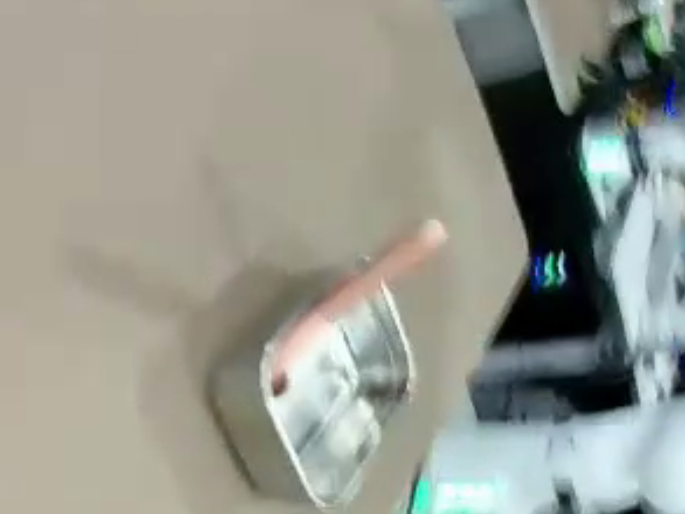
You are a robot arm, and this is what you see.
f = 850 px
Is the point at 368,110 more than 50 centimeters from where the picture was taken? Return a boolean.
true

The point at 31,47 and the point at 202,213: which of them is farther from the lens?
the point at 202,213

Which has the larger depth value, the point at 17,496 or the point at 534,38?
the point at 534,38

